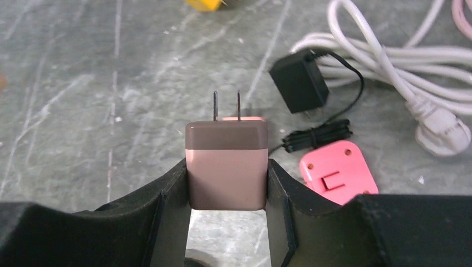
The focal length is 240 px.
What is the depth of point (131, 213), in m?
0.062
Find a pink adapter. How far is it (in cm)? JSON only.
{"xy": [335, 171], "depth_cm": 22.2}
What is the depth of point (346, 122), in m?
0.226
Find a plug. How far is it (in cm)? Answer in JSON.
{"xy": [226, 144], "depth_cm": 11.5}
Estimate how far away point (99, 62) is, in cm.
30.9
